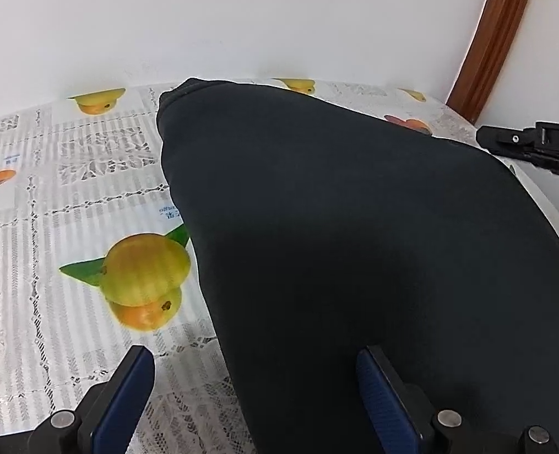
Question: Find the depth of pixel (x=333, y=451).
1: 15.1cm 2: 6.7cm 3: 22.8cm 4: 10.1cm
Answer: 4

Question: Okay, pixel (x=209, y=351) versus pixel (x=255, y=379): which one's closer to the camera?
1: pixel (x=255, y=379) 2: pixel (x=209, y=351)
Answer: 1

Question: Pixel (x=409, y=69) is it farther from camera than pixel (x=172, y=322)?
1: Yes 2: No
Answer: 1

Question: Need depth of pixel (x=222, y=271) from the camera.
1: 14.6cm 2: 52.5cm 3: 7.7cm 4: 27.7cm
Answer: 1

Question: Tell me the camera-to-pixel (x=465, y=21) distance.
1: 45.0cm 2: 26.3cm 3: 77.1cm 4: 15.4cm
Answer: 1

